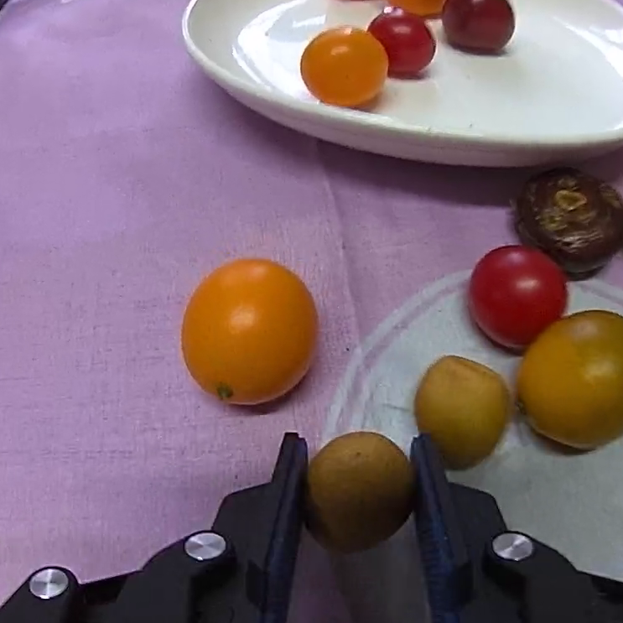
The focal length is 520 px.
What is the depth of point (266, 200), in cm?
18.6
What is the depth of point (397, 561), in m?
0.123
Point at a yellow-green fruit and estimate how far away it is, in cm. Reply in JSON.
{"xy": [464, 405], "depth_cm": 12.5}
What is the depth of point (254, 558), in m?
0.079
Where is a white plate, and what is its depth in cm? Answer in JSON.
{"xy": [584, 79], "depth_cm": 23.5}
